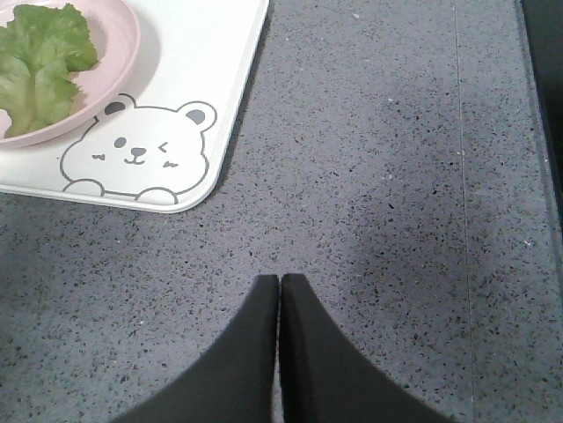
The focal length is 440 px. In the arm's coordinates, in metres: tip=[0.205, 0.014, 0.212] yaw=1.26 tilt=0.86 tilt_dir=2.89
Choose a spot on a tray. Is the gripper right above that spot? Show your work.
Tray: at (149, 154)
Spot straight below the gripper: (292, 374)
Error right in the picture ≈ -0.110 m
Error up in the picture ≈ 0.158 m
Picture right, in the arm's axes = (cos(yaw), sin(yaw)) = (cos(1.26), sin(1.26)) = (0.306, 0.952)
Picture up, in the arm's axes = (-sin(yaw), cos(yaw)) = (-0.952, 0.306)
Move = error right × picture right + error up × picture up = -0.110 × (0.306, 0.952) + 0.158 × (-0.952, 0.306) = (-0.184, -0.056) m
New position = tip + move = (0.205, 0.014) + (-0.184, -0.056) = (0.021, -0.042) m
Distance to move = √((-0.184)² + (-0.056)²) = 0.192 m
Lined up (within 0.02 m)? 0.192 ≥ 0.02, so no
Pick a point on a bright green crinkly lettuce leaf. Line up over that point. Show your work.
Bright green crinkly lettuce leaf: at (46, 44)
Spot straight below the gripper: (292, 374)
Error right in the picture ≈ -0.211 m
Error up in the picture ≈ 0.263 m
Picture right, in the arm's axes = (cos(yaw), sin(yaw)) = (cos(1.26), sin(1.26)) = (0.306, 0.952)
Picture up, in the arm's axes = (-sin(yaw), cos(yaw)) = (-0.952, 0.306)
Move = error right × picture right + error up × picture up = -0.211 × (0.306, 0.952) + 0.263 × (-0.952, 0.306) = (-0.315, -0.120) m
New position = tip + move = (0.205, 0.014) + (-0.315, -0.120) = (-0.110, -0.106) m
Distance to move = √((-0.315)² + (-0.120)²) = 0.337 m
Already lined up (within 0.02 m)? 0.337 ≥ 0.02, so no
